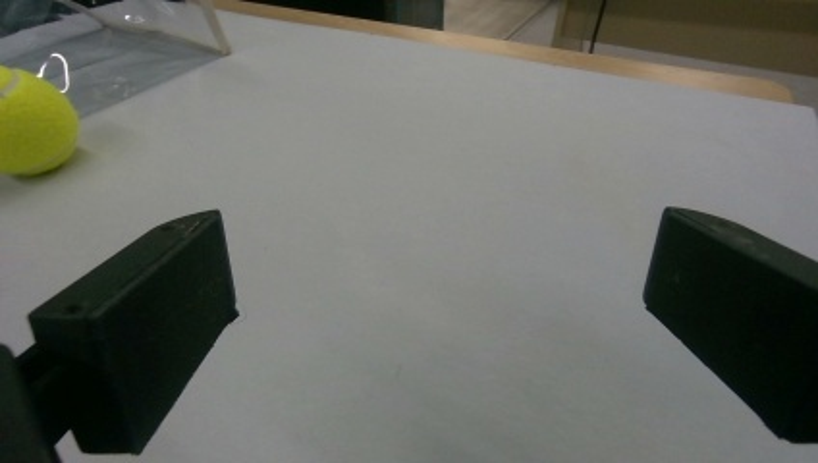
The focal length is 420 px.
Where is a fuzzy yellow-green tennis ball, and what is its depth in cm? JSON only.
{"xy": [37, 114], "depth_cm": 25.5}
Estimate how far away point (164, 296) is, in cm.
6.8
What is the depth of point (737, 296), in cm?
7.0
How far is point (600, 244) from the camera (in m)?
0.219
